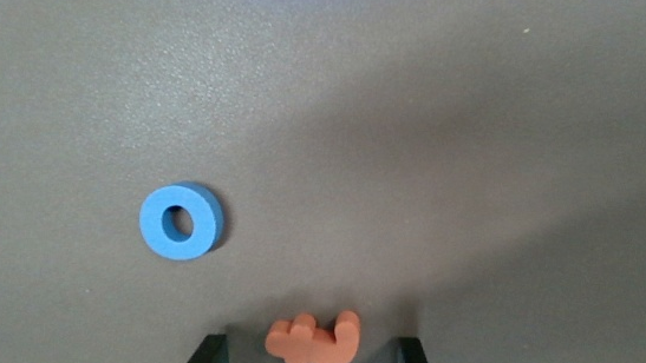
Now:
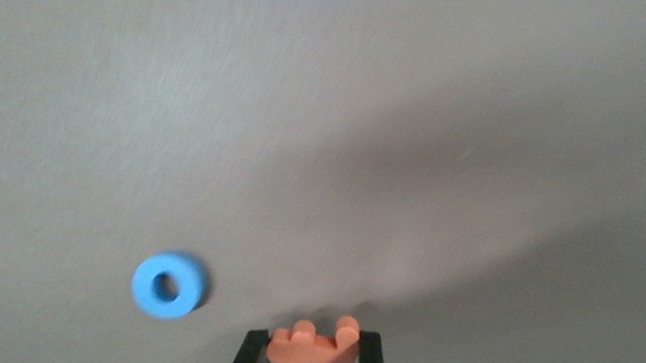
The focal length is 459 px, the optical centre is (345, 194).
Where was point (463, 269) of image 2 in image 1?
[525, 181]
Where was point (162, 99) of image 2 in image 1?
[158, 1]
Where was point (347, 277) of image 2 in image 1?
[387, 200]
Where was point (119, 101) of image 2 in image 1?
[109, 8]
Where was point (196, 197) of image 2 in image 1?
[206, 116]
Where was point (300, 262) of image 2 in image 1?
[331, 185]
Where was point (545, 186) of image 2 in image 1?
[623, 71]
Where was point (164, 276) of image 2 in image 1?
[177, 209]
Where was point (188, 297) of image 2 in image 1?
[204, 232]
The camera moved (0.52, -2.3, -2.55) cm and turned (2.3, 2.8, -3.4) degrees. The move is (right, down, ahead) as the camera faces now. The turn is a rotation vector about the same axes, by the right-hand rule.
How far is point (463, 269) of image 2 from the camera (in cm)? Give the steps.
In image 1: (525, 181)
Lens distortion: small
Corrected for the turn = (525, 181) rotated by (-2.3, -2.8, 3.4) degrees = (500, 209)
Shift in y = 209 - 269 = -60 px
Pixels from centre = 209 - 194 = 15 px
Depth = (focal length * move down - pixels from centre * move ahead) / shift = (459 * (-2.3) - 15 * (-2.55)) / (-60) = (-1055.7 - (-38.25)) / (-60) = -1017.45 / (-60) = 17.0 cm
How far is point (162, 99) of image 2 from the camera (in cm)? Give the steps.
In image 1: (158, 1)
Lens distortion: small
Corrected for the turn = (158, 1) rotated by (-2.3, -2.8, 3.4) degrees = (146, 7)
Shift in y = 7 - 99 = -92 px
Pixels from centre = 7 - 194 = -187 px
Depth = (focal length * move down - pixels from centre * move ahead) / shift = (459 * (-2.3) - (-187) * (-2.55)) / (-92) = (-1055.7 - 476.85) / (-92) = -1532.55 / (-92) = 16.7 cm
